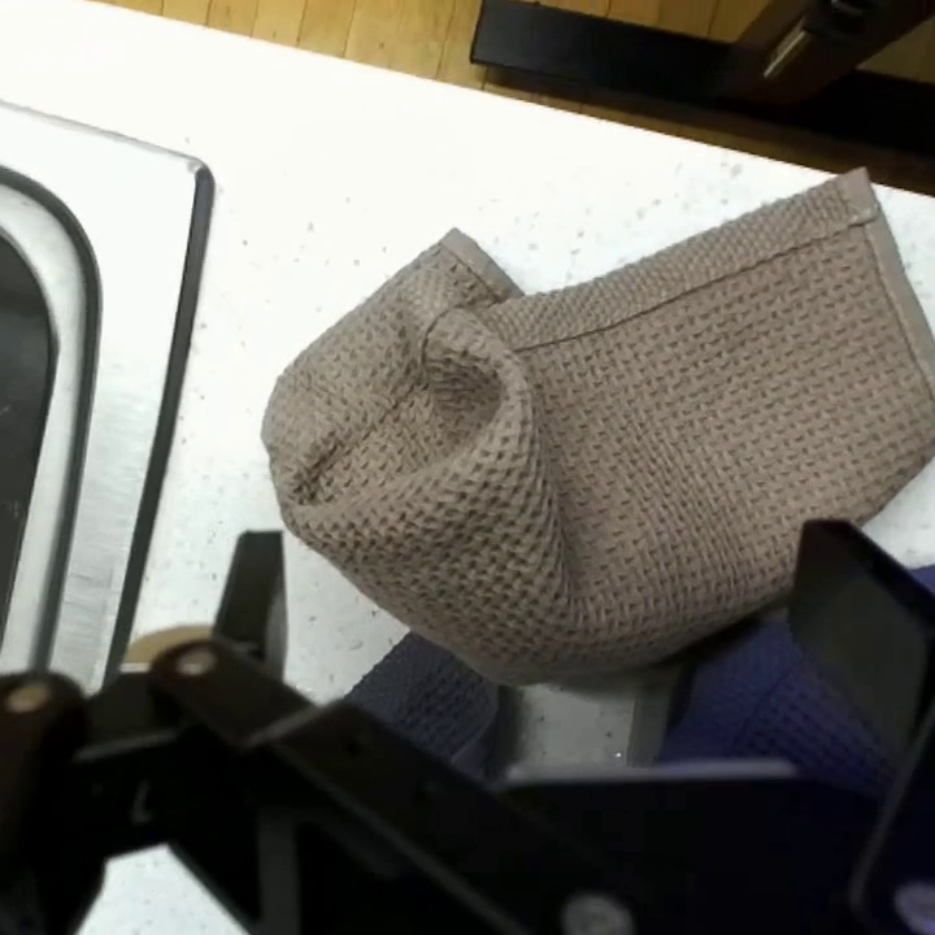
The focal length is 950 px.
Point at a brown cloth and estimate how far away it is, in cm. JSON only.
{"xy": [505, 459], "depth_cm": 23.6}
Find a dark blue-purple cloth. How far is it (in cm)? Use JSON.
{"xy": [765, 712], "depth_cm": 27.0}
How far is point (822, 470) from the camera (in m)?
0.288
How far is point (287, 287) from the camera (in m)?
0.331
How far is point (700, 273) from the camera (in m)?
0.301
